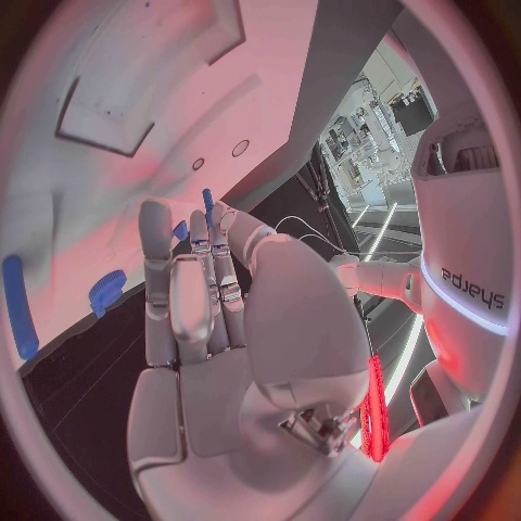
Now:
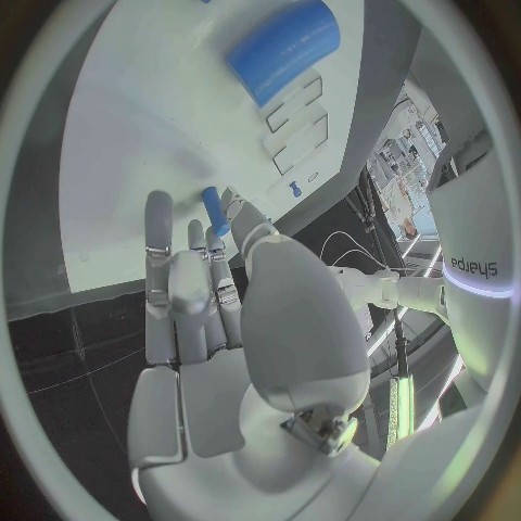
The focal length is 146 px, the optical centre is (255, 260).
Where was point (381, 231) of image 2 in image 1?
[335, 210]
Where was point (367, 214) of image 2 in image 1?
[320, 192]
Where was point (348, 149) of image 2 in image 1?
[302, 104]
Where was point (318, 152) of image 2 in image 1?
[242, 97]
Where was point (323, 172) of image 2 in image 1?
[262, 139]
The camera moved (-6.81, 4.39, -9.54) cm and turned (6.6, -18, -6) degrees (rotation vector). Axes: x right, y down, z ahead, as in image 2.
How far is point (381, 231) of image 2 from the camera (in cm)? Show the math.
Match in image 1: (335, 210)
Lens distortion: too large to triangulate
Depth by eye ≈ 113.0 cm
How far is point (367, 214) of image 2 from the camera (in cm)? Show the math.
Match in image 1: (320, 192)
Lens distortion: too large to triangulate
Depth by eye ≈ 61.8 cm
